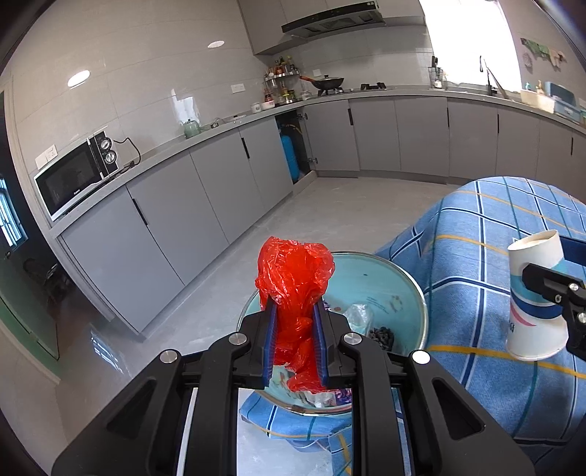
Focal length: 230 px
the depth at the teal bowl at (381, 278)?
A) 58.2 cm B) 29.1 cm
B
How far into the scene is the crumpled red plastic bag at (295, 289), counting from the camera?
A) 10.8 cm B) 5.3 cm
A
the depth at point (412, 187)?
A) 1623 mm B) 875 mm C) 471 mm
A
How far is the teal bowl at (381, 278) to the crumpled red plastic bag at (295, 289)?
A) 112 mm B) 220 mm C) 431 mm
B
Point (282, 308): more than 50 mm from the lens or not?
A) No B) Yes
B
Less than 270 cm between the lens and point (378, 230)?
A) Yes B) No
A
